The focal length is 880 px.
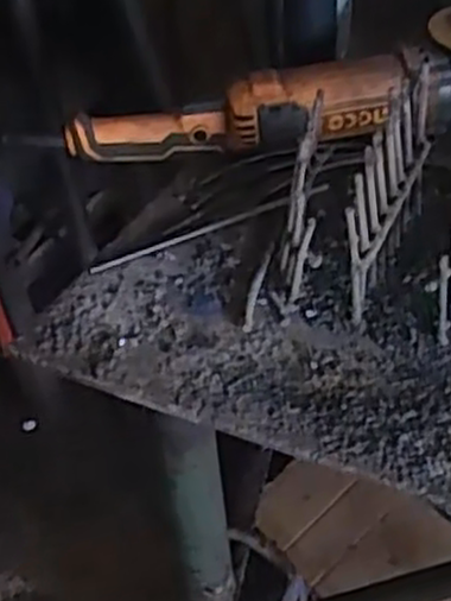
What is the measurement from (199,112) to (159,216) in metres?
0.103

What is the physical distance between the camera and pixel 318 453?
1.692ft

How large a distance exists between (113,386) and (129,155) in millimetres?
242

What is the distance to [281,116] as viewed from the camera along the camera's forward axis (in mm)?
722

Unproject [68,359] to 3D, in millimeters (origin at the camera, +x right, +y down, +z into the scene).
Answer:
(-101, 39, 587)

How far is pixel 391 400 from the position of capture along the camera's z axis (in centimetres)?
54.3

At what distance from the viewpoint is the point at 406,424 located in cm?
52.5

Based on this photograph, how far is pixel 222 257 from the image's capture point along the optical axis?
0.656m

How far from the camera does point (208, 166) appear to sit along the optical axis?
746mm

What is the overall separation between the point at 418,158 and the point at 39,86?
1.091m

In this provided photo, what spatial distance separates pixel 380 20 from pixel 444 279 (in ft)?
1.772

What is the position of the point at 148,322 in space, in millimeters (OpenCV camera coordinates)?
(-51, 15, 608)

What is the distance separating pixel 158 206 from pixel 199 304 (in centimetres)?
11.5

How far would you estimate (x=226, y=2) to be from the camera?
1449 mm

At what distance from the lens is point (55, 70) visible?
1562 millimetres

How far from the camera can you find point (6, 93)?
161.1 centimetres

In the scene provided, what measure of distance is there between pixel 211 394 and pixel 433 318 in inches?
6.33

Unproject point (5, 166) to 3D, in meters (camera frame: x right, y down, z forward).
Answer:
(-0.340, -0.207, 1.424)
